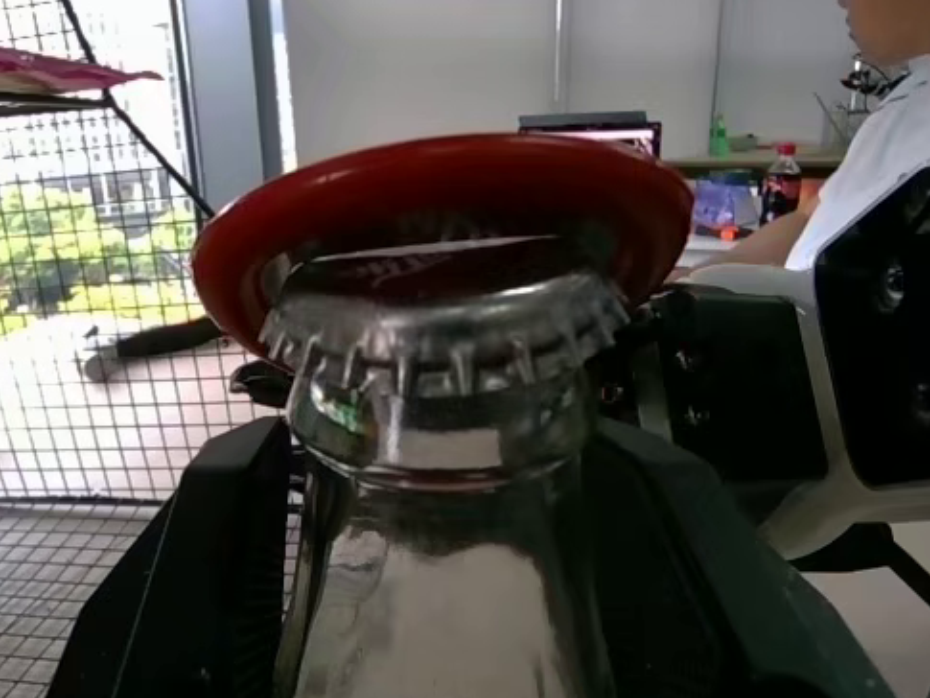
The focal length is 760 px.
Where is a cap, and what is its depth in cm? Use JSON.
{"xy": [453, 321], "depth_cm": 6.8}
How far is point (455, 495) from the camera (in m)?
0.08
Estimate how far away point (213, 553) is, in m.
0.07
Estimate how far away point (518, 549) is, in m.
0.08
